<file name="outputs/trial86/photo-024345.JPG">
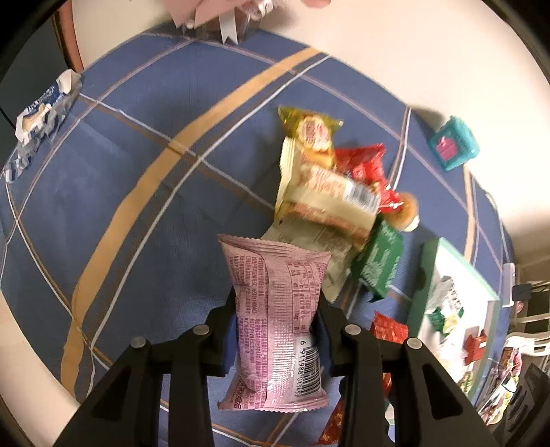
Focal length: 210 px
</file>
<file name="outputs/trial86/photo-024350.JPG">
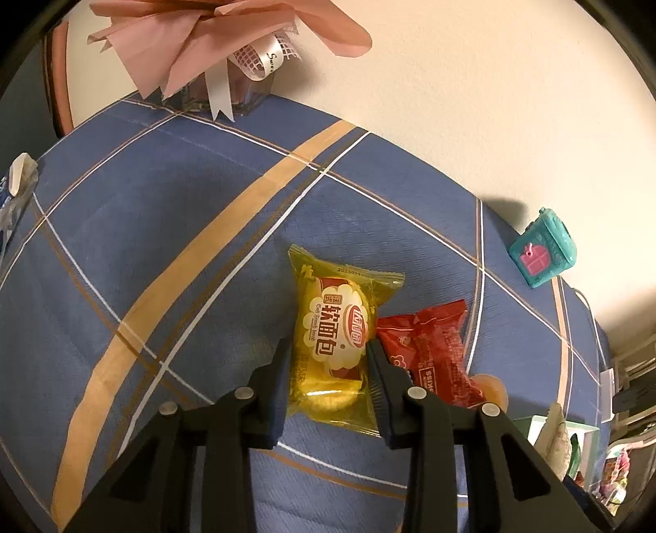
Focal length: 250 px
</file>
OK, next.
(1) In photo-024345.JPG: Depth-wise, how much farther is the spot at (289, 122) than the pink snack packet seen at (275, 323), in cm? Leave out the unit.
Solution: 10.3
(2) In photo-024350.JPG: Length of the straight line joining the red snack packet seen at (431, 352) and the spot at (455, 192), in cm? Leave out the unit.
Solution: 26.7
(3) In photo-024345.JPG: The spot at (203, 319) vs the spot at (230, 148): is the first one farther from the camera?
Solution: Nope.
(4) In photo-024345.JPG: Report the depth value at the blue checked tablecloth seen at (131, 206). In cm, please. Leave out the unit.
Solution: 16.6
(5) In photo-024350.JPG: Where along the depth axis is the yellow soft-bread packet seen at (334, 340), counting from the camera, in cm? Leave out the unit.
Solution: 11.3
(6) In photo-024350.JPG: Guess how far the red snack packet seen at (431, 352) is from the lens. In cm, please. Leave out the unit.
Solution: 13.7
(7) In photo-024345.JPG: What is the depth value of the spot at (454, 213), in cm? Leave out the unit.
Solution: 26.2
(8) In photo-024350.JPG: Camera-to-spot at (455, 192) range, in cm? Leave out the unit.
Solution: 30.6
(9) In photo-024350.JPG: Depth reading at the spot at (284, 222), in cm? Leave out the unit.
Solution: 19.8
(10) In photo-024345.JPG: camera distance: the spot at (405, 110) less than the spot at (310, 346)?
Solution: Nope.
